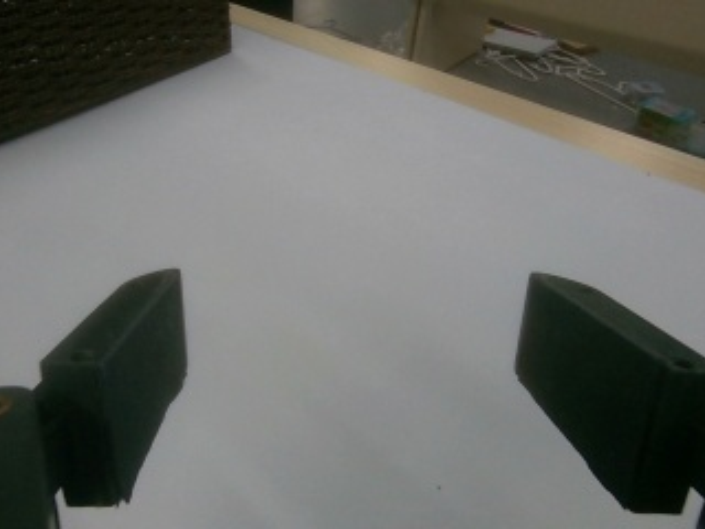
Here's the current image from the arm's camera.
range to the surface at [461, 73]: 207 cm
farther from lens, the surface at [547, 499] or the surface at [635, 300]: The surface at [635, 300]
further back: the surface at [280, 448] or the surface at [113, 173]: The surface at [113, 173]
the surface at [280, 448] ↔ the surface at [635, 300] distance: 22 cm
